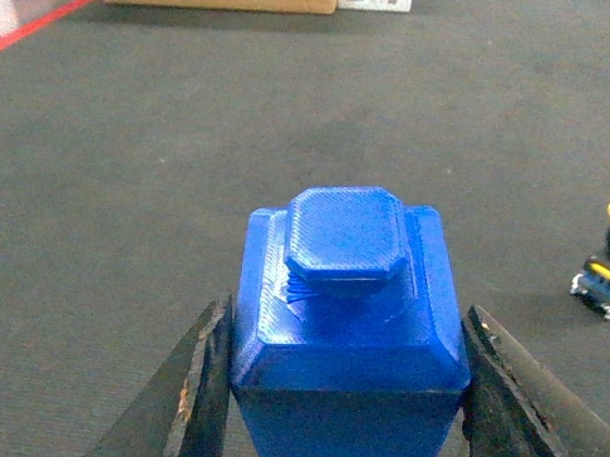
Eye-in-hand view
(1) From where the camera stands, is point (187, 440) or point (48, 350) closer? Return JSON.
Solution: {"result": "point (187, 440)"}
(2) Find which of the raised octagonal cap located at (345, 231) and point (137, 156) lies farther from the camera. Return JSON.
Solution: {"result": "point (137, 156)"}
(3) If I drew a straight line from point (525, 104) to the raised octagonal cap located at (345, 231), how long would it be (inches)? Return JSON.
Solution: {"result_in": 24.7}
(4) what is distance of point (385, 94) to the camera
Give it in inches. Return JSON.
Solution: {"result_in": 25.6}
